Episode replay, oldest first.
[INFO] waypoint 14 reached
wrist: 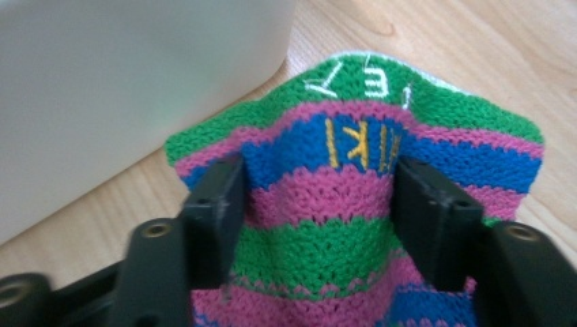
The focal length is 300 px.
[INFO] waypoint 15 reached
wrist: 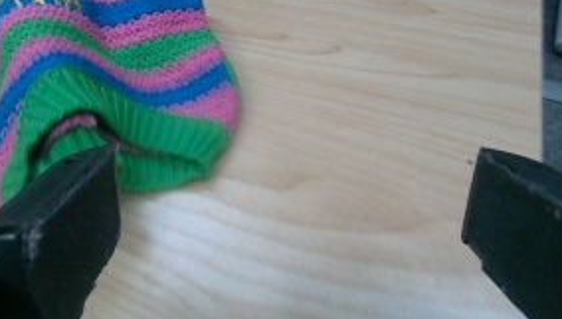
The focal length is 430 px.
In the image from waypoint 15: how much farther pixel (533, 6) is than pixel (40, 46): 14 cm.
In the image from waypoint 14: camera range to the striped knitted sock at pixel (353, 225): 7 cm.
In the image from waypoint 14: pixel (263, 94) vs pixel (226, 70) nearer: Pixel (226, 70).
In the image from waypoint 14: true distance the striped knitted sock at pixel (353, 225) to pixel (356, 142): 2 cm.
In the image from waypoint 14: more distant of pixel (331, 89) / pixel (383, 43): Pixel (383, 43).
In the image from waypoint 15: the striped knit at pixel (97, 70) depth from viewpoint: 18 cm.
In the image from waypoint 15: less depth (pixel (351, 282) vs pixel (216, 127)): Pixel (351, 282).
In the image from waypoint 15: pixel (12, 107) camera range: 15 cm.
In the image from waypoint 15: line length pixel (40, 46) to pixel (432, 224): 17 cm.
